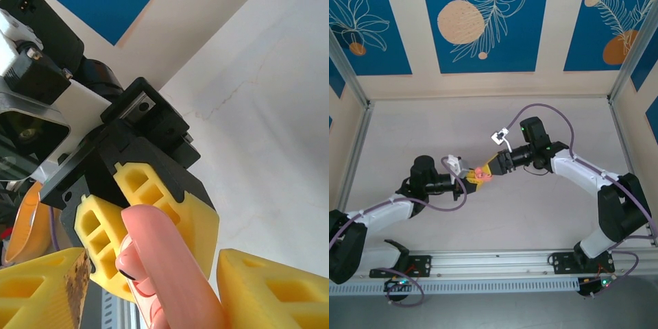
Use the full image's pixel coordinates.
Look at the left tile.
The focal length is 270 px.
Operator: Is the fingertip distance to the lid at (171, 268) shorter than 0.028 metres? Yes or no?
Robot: yes
